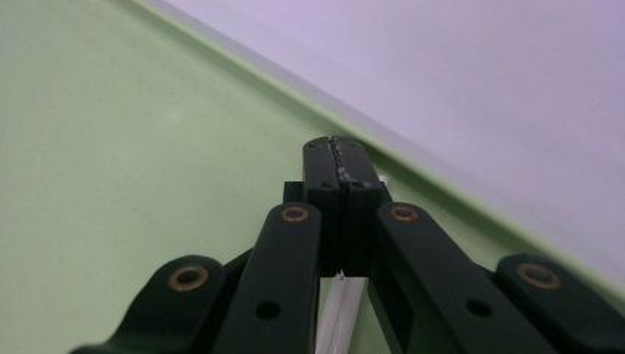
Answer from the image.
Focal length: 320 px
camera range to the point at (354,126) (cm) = 10.3
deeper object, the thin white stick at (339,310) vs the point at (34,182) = point at (34,182)
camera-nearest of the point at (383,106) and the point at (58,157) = point at (383,106)
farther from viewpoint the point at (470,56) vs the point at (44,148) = point at (44,148)
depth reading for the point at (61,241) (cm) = 13.7
